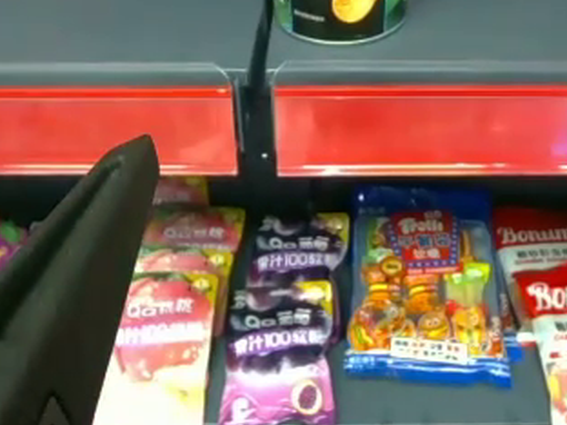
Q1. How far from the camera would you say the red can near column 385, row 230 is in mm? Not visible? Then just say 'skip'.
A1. skip

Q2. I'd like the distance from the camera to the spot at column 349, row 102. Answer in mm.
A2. It's about 258 mm away.

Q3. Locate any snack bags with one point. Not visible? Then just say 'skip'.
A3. column 429, row 286

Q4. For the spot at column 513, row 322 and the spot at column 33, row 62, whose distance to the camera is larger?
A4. It would be the spot at column 513, row 322.

